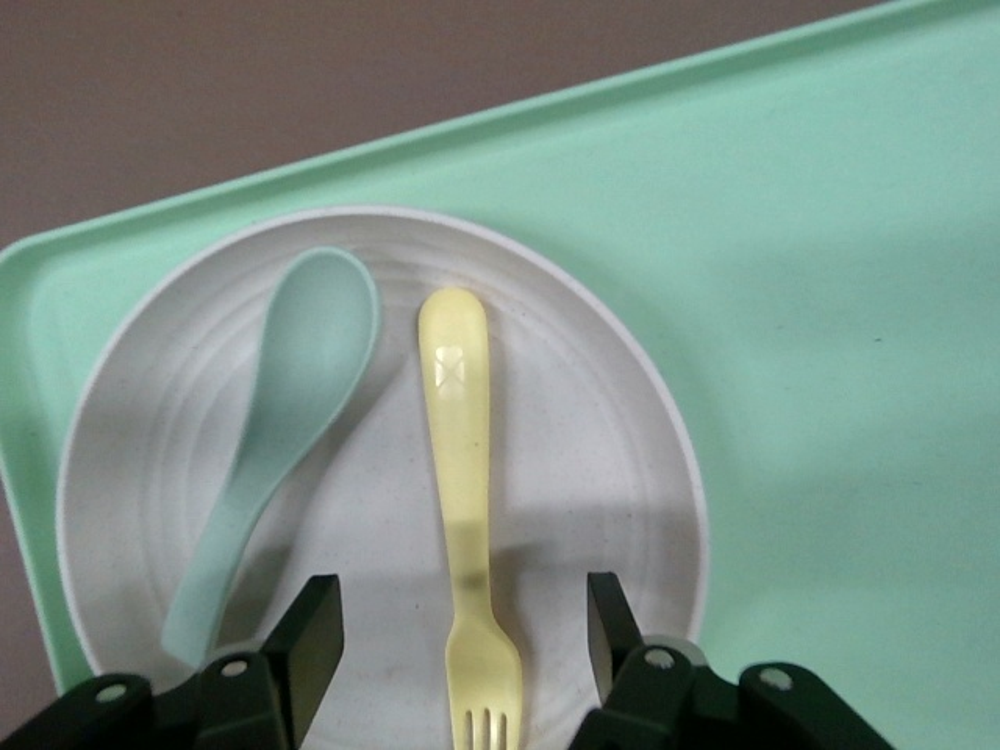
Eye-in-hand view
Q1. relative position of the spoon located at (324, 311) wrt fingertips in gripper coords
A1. left by 4.4 cm, up by 7.7 cm and forward by 3.0 cm

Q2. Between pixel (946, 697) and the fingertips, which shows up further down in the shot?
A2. pixel (946, 697)

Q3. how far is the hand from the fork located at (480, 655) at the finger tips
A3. about 3.5 cm

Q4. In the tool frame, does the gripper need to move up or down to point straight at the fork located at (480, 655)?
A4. down

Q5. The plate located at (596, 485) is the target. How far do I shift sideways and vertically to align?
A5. right by 4.1 cm and up by 2.1 cm

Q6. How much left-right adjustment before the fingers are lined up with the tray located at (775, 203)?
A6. right by 9.5 cm

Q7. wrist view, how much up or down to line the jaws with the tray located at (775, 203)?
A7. up by 11.0 cm

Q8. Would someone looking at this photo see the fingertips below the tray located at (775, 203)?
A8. yes

